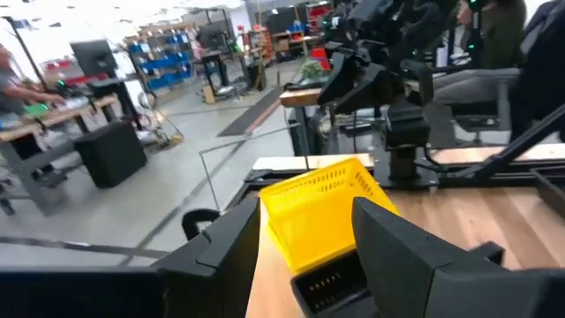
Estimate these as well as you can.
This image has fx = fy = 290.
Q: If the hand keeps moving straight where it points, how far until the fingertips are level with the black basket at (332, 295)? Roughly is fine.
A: 6 in ahead.
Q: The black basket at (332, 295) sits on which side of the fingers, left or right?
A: Hmm, right.
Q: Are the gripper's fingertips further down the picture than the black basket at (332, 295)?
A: No.
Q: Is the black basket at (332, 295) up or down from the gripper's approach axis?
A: Go down.
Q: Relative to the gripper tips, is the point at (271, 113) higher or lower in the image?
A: The point at (271, 113) is higher in the image.
